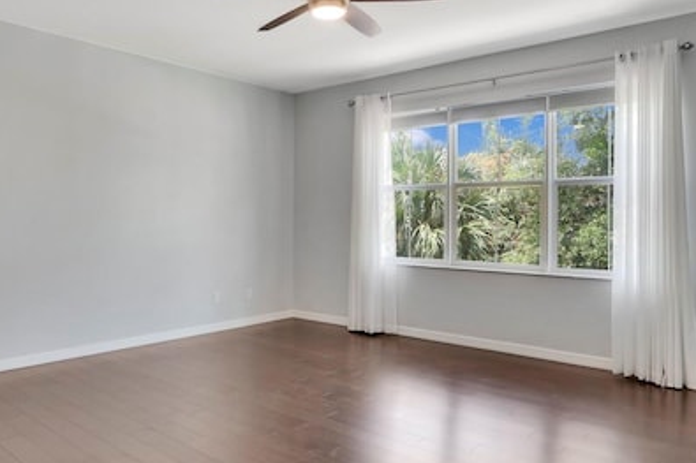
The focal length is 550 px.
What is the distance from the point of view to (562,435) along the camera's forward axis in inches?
127

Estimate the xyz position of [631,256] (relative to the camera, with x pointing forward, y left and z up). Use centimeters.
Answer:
(434, -217, -18)

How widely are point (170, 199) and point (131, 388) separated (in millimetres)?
2104

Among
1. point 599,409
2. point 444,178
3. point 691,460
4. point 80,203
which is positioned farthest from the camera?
point 444,178

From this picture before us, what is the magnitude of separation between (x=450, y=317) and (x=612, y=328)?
1.46 meters

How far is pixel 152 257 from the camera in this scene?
5.29 m

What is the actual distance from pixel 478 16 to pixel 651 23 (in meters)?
1.39

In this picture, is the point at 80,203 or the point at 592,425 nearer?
the point at 592,425

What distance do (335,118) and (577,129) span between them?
8.70ft

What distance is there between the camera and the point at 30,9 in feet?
12.7

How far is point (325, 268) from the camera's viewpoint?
21.2ft

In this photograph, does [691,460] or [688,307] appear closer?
[691,460]

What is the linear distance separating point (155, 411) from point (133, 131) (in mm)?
2745

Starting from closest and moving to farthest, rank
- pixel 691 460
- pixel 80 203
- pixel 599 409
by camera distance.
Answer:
pixel 691 460
pixel 599 409
pixel 80 203

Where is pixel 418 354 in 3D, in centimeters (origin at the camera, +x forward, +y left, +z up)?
(503, -62, -109)

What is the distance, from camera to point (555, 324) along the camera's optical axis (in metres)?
4.84

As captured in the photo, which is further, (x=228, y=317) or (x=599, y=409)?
(x=228, y=317)

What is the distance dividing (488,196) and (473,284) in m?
0.85

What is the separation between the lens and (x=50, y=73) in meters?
4.43

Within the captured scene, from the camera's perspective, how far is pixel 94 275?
482 cm

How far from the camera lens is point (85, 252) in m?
4.75

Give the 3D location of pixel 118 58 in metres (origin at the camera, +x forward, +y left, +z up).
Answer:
(4.91, 2.14, 1.62)

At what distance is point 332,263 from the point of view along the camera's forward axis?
638 cm
